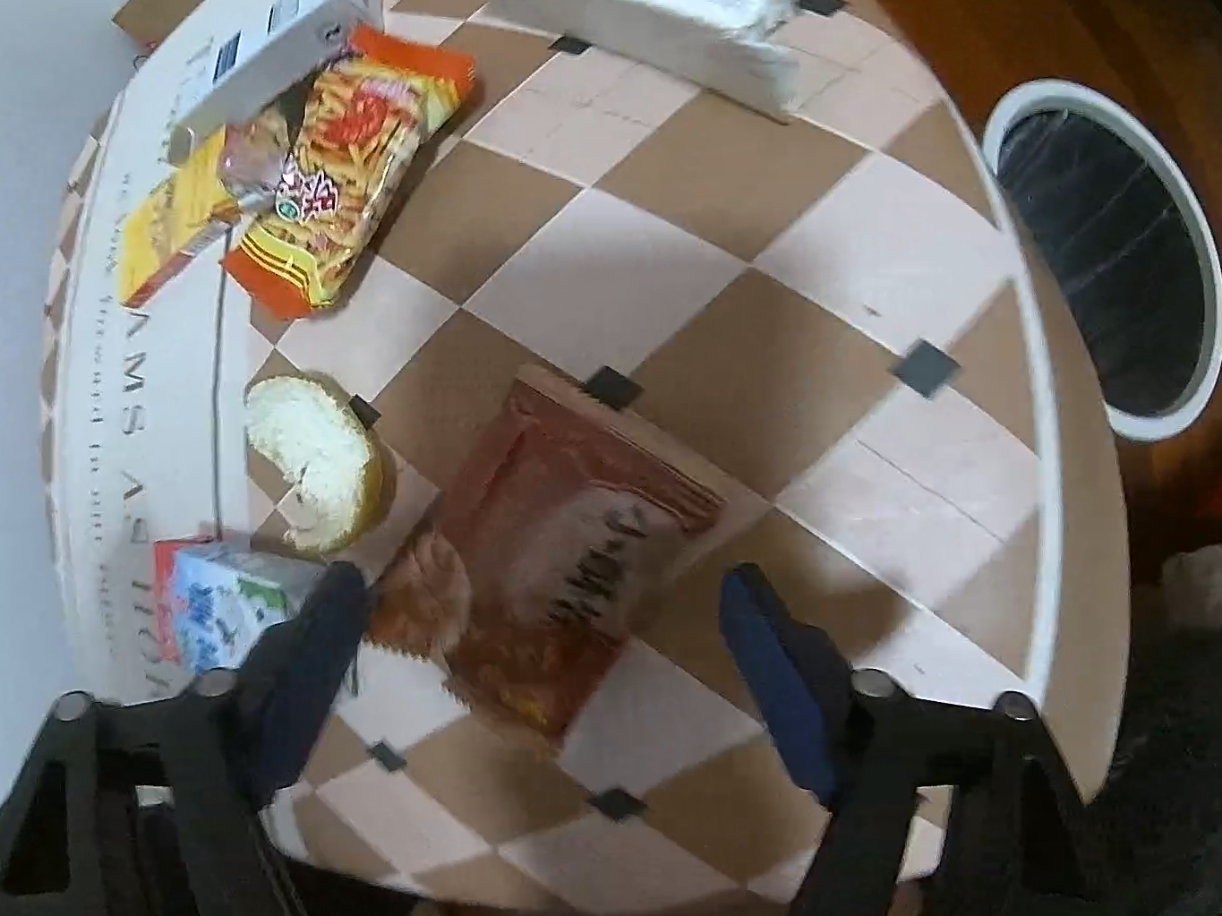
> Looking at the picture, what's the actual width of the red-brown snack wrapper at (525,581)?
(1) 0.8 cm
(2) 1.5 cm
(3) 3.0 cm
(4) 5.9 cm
4
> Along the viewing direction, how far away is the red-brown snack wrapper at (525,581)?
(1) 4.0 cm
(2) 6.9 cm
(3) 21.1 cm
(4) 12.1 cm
4
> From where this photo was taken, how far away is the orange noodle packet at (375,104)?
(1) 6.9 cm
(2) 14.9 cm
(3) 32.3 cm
2
